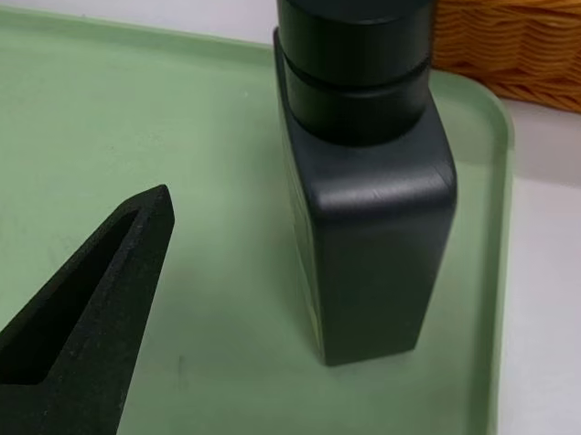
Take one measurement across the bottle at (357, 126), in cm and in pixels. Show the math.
Physical span ≈ 3.6 cm
Edge pixels: (284, 133), (439, 120)
Span in pixels = √((439 - 284)² + (133 - 120)²) = 156 px
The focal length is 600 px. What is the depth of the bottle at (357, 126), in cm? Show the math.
Depth = focal length × physical span / span in pixels = 600 × 3.6 / 156 = 13.8 cm
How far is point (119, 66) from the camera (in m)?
0.291
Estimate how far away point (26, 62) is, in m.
0.291
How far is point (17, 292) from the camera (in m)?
0.226
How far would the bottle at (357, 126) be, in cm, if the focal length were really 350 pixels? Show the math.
Depth = focal length × physical span / span in pixels = 350 × 3.6 / 156 = 8.1 cm
